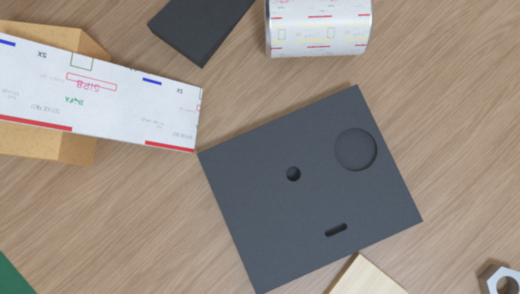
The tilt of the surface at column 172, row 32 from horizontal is 13 deg.
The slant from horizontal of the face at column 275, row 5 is 4 deg.
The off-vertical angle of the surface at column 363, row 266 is 90 deg.
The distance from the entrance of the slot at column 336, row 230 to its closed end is 0.011 metres.
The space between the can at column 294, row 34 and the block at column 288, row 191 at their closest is 0.032 metres.
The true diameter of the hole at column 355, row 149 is 0.048 metres.
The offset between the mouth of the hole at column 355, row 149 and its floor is 0.007 metres.
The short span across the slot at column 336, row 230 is 0.008 metres.
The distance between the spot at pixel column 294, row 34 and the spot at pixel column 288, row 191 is 0.164 metres.
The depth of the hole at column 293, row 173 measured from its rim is 0.017 metres.
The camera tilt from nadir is 7 deg.
